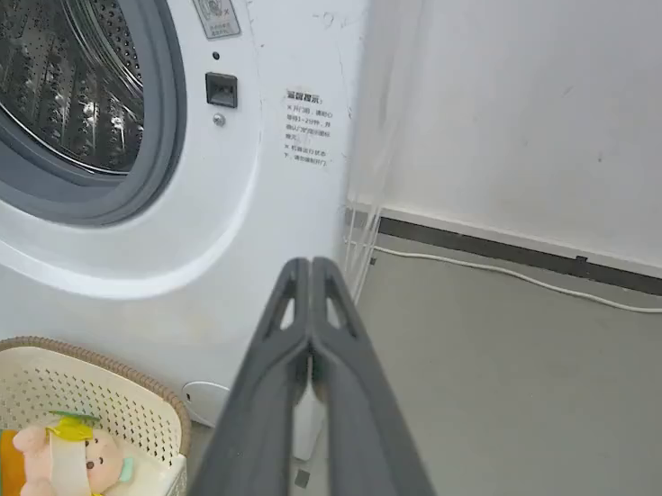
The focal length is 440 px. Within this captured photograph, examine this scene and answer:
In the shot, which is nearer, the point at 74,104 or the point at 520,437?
the point at 74,104

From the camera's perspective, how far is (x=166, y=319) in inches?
17.48

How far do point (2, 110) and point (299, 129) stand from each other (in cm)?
41.9

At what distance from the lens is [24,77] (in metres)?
0.476

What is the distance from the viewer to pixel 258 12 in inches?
9.55

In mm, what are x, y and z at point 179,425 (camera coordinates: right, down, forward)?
(-164, 192, 466)

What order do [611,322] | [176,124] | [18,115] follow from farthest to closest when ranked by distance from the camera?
1. [611,322]
2. [18,115]
3. [176,124]

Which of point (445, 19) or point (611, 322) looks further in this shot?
point (611, 322)

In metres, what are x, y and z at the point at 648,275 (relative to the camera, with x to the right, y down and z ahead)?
(0.591, 0.052, 0.853)

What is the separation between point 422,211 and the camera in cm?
90.7

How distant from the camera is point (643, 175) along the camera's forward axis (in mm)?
760

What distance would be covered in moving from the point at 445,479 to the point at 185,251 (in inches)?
17.83

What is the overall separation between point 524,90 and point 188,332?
63.8 centimetres

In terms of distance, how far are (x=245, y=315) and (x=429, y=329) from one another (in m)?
0.461

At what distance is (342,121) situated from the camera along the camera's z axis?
0.884ft

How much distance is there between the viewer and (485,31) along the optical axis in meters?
0.693

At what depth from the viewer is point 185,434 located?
0.440m
